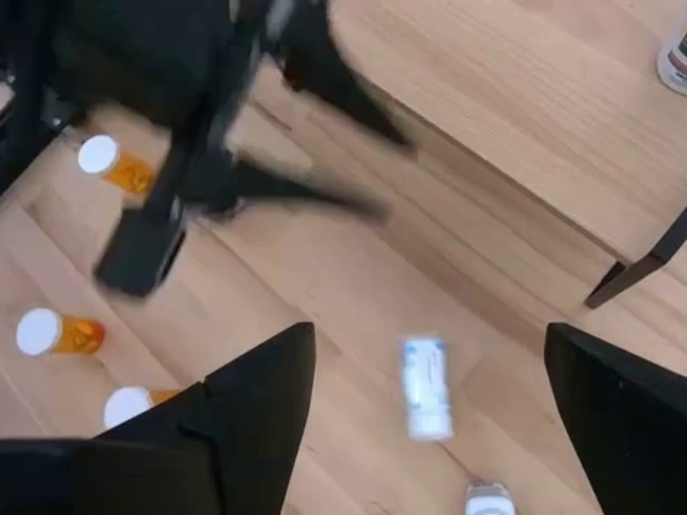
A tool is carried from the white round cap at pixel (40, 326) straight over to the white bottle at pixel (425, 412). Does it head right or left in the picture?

Right

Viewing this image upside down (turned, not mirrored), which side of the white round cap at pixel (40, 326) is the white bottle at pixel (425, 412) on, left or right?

Left

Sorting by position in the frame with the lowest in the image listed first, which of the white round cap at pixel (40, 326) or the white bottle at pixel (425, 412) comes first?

The white bottle

